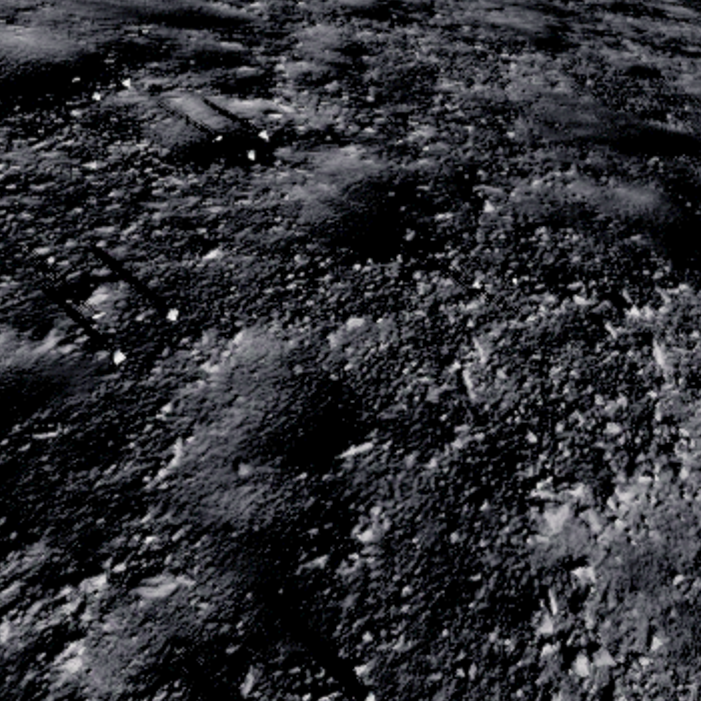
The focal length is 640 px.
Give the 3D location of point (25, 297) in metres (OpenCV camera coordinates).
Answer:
(-1.24, -0.22, 2.49)

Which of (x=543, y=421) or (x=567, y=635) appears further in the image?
(x=543, y=421)

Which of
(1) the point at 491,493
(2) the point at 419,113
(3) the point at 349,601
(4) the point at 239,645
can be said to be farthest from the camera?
(2) the point at 419,113

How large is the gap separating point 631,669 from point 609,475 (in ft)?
2.30

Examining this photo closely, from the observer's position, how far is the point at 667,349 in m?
3.13

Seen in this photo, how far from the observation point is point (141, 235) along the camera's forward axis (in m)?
2.91

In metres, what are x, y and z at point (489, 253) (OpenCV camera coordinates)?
(0.76, -0.54, 3.43)

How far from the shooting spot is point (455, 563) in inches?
81.2

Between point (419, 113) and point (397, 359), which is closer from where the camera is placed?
point (397, 359)

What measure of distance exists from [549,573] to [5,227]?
2.54 metres

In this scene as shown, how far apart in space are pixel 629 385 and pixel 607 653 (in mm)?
1262

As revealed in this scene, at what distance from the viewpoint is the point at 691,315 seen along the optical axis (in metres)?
3.41

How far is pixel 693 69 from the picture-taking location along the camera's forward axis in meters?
7.80

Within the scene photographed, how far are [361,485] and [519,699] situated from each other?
0.74m

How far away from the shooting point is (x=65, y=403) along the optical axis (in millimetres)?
2189

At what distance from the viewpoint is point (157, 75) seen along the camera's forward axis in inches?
158

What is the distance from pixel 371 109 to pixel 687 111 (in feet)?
12.7

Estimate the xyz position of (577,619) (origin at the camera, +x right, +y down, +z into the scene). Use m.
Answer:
(0.69, 0.79, 2.01)

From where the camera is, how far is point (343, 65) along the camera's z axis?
16.4 feet

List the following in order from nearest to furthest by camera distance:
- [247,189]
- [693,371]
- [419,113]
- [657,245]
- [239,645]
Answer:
[239,645]
[693,371]
[247,189]
[657,245]
[419,113]

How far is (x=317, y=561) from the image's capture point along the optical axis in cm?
197

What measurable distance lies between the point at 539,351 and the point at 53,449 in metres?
1.99

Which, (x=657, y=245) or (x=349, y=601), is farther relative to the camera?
(x=657, y=245)
